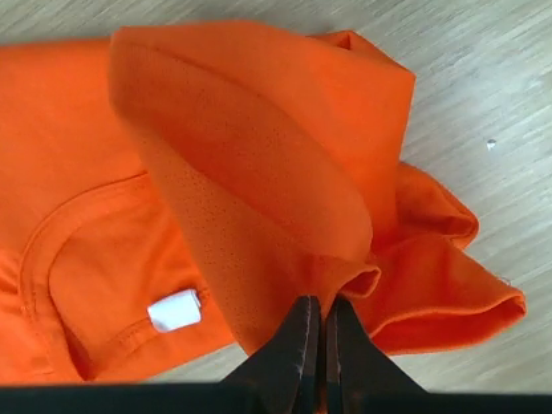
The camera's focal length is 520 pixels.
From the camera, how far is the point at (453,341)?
18.4 cm

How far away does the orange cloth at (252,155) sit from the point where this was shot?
19.2 cm

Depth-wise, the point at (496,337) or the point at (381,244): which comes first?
The point at (381,244)

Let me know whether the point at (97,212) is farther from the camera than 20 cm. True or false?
True

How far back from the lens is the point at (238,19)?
24.9 cm

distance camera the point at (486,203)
25.6 cm

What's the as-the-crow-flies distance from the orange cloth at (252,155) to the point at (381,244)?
7.3 cm

